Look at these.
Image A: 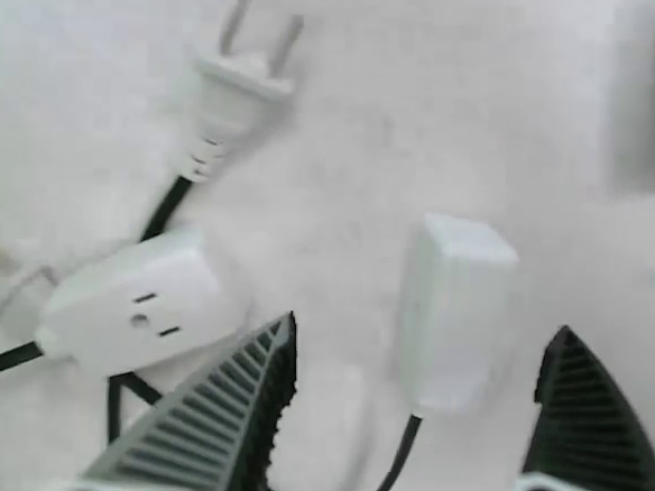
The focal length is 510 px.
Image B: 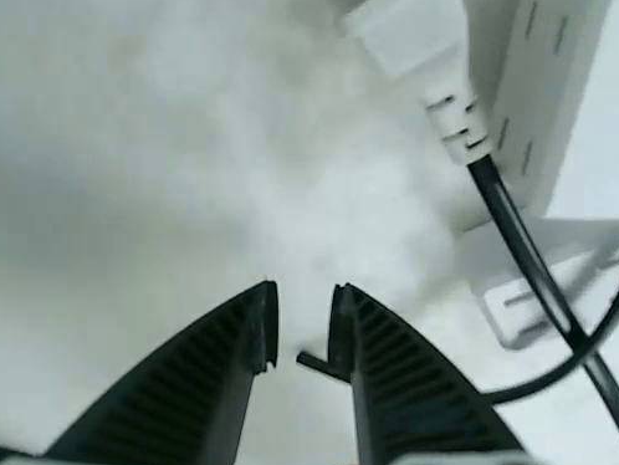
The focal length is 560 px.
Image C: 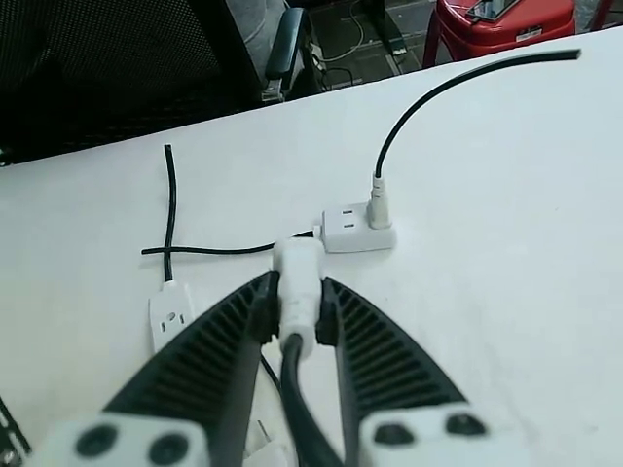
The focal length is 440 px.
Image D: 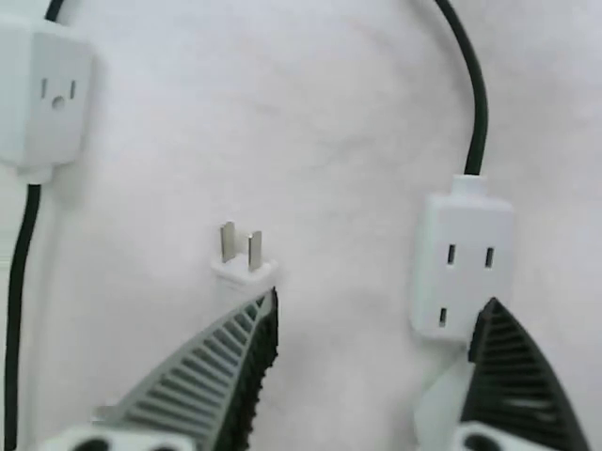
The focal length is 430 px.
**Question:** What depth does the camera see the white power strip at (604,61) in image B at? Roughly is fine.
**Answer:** 9 centimeters

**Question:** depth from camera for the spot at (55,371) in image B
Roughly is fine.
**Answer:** 18 centimeters

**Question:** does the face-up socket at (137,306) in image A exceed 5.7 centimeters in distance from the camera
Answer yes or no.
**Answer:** yes

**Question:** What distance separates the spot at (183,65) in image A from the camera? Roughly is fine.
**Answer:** 12 centimeters

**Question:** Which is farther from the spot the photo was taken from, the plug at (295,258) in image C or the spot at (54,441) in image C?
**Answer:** the plug at (295,258) in image C

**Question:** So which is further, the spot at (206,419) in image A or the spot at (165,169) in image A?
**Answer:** the spot at (165,169) in image A

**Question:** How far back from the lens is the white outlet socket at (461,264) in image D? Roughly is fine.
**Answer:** 14 centimeters

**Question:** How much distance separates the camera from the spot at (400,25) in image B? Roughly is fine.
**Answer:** 10 centimeters

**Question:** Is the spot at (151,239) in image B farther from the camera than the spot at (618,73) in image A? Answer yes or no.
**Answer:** yes

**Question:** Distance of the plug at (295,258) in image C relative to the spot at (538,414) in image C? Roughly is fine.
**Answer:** 17 centimeters

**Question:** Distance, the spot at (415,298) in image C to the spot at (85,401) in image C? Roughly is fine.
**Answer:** 21 centimeters

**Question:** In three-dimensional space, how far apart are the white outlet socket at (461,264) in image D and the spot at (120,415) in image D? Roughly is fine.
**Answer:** 11 centimeters

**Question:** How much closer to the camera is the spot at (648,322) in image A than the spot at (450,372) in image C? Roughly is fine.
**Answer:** 9 centimeters

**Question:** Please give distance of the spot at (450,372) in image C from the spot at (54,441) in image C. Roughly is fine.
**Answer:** 21 centimeters

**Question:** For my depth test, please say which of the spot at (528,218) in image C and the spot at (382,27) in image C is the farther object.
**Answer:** the spot at (382,27) in image C

